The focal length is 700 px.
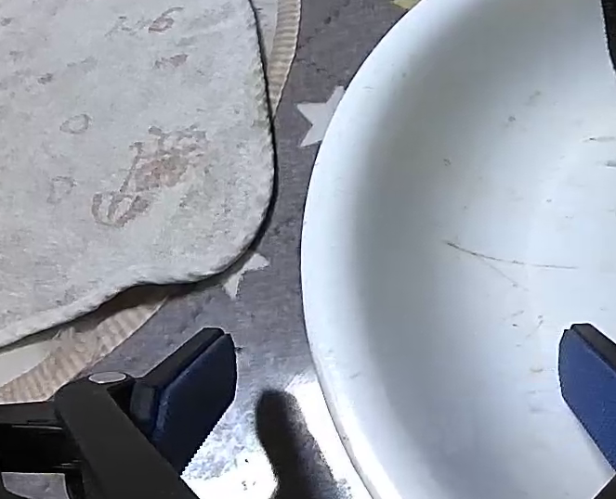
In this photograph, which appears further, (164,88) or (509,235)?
(164,88)

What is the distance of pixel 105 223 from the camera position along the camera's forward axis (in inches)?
8.99

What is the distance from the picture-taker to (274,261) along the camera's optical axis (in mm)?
200

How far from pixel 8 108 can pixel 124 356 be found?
0.146m

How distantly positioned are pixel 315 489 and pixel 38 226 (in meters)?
0.139

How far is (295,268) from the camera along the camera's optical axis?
0.197m

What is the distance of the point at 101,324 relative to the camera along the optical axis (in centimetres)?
20.5

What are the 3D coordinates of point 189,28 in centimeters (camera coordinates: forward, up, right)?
(27.4, 9.0, -5.1)

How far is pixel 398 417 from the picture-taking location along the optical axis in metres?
0.128

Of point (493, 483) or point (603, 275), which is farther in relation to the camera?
point (603, 275)

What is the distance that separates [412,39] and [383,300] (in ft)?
0.244

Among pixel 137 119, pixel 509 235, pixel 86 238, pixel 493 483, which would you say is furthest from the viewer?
pixel 137 119

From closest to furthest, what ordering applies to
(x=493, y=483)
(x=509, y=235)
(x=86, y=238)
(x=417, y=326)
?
(x=493, y=483), (x=417, y=326), (x=509, y=235), (x=86, y=238)

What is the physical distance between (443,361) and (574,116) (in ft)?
0.294

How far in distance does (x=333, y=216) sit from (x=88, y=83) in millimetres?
165

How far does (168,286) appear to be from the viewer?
205 millimetres

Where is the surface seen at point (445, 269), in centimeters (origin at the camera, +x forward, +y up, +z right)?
(16.8, -0.5, 3.4)

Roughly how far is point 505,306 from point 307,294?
0.055 meters

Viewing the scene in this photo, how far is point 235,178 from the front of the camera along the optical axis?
21.7cm

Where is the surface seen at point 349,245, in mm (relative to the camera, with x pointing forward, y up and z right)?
(151, 1, 9)

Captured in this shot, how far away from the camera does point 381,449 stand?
0.406 feet

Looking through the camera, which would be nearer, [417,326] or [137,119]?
[417,326]

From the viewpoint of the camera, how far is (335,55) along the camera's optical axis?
241mm
